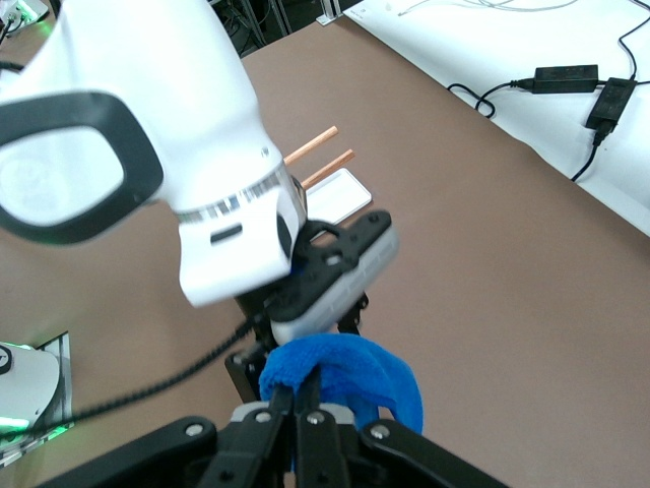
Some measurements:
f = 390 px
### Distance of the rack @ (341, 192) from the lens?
about 75.0 centimetres

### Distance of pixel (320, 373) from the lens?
about 15.4 centimetres

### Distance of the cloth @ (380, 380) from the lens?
about 15.5 centimetres

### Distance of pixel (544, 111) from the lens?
about 73.7 centimetres

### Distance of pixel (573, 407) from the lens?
about 48.0 centimetres

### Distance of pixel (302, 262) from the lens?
about 22.2 centimetres

